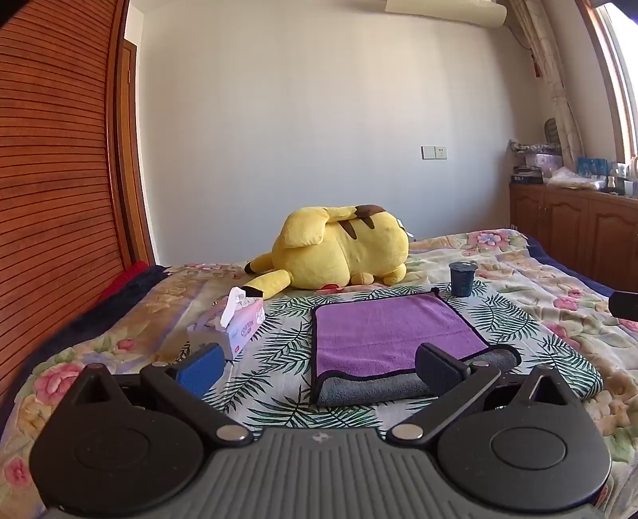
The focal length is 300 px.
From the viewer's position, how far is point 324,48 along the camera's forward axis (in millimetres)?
1461

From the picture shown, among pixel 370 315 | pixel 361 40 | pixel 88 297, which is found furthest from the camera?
pixel 361 40

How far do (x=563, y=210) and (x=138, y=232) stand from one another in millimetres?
2559

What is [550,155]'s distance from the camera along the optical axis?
1.380m

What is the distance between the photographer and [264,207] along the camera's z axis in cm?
178.6

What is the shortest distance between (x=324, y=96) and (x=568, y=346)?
1.757m

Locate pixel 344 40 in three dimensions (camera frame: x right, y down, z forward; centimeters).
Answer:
(14.2, -149.6, 143.9)

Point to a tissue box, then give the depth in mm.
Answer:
(235, 323), 486 mm

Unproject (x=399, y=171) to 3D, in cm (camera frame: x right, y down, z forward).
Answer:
(47.8, -64.7, 172.1)

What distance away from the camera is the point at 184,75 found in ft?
4.860

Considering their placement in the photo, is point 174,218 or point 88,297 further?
point 174,218

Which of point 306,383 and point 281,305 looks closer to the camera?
point 306,383

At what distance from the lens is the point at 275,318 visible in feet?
2.002

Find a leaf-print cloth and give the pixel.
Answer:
(279,343)

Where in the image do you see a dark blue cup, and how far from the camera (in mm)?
(461, 280), 613 mm

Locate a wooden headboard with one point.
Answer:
[52, 180]

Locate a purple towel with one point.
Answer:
(383,331)

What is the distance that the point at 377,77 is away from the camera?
1.527 metres

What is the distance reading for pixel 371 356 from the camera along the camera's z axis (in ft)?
1.456

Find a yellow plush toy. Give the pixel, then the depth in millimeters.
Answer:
(343,252), 806 millimeters

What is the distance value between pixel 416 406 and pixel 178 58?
225.9 centimetres

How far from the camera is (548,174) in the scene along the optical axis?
1.356 meters

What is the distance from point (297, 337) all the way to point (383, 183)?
1455 mm
